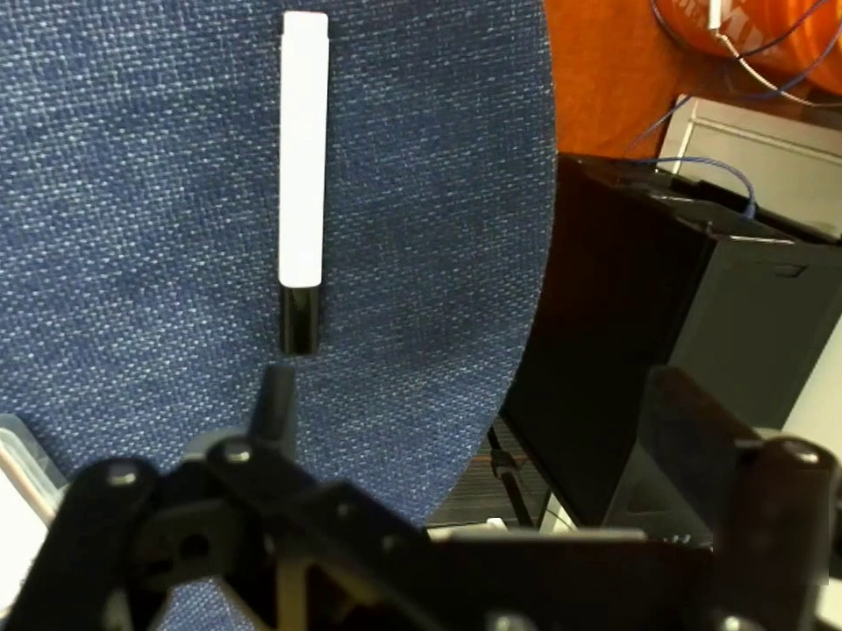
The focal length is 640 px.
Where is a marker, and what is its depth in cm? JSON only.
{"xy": [304, 150], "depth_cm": 25.2}
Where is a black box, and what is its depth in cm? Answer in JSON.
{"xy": [754, 316], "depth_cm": 73.2}
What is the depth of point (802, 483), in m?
0.10
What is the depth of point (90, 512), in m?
0.10
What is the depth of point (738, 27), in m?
0.86
